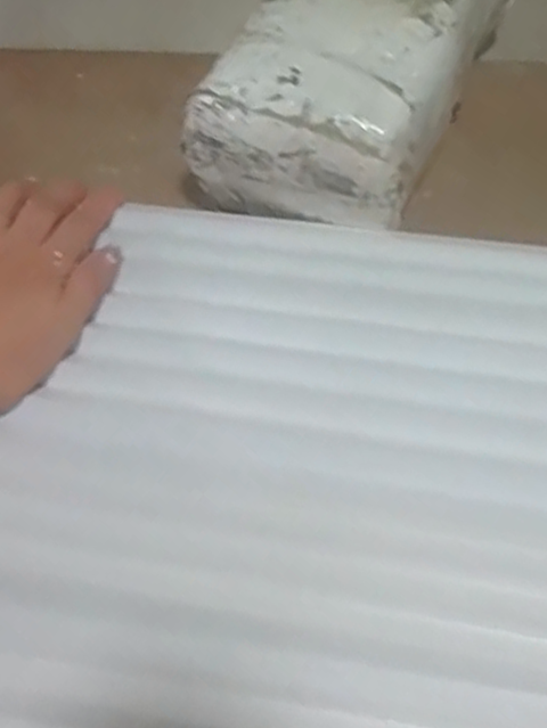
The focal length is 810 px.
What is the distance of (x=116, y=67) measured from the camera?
571 millimetres

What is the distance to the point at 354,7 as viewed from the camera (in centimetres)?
41.6

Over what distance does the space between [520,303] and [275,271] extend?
0.125 meters

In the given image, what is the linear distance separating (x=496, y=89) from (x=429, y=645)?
14.46 inches

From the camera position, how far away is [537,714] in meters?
0.307

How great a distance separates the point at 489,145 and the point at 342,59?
15.2cm

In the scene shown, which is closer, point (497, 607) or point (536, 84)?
point (497, 607)

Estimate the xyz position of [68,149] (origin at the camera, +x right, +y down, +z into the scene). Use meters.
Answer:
(-0.136, -0.142, 0.520)

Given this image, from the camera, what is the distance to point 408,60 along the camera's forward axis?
0.397 m

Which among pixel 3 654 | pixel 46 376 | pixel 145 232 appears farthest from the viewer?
pixel 145 232

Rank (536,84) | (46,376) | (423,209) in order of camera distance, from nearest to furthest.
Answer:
1. (46,376)
2. (423,209)
3. (536,84)

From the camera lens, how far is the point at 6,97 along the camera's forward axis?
1.777ft

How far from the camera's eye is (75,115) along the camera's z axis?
53.3 cm

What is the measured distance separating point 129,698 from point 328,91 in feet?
0.924

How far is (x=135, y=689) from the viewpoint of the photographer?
0.312m

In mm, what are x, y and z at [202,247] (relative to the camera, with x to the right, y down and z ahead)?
(-39, -63, 435)

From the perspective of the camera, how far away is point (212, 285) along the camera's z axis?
1.395ft

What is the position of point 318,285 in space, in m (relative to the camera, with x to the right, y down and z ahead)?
(0.023, -0.042, 0.424)

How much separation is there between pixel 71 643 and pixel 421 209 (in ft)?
1.006

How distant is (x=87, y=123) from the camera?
0.530 meters

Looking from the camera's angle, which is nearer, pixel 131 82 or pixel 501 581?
pixel 501 581

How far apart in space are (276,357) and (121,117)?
0.234 metres

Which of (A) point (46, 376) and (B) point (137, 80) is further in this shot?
(B) point (137, 80)
